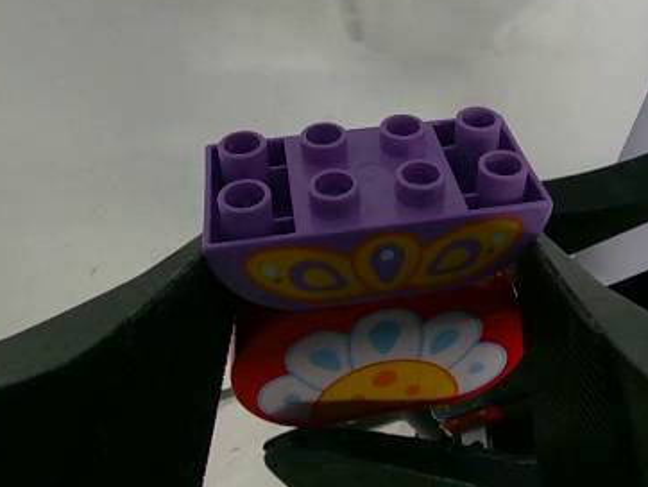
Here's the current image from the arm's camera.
Width-wise, the purple lego located at x=326, y=217 comes in at 0.034 metres.
The depth of the purple lego located at x=326, y=217 is 0.120 metres.
The physical length of the purple lego located at x=326, y=217 comes to roughly 0.061 metres.
